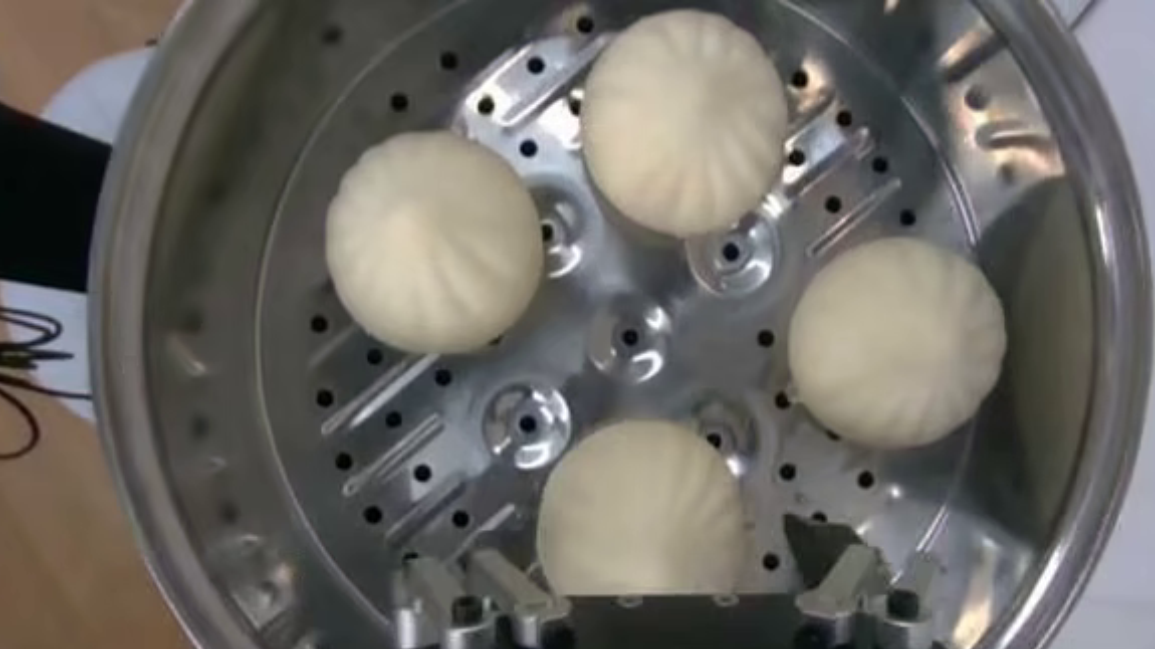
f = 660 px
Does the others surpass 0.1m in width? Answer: no
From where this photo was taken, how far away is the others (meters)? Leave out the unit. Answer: 0.208
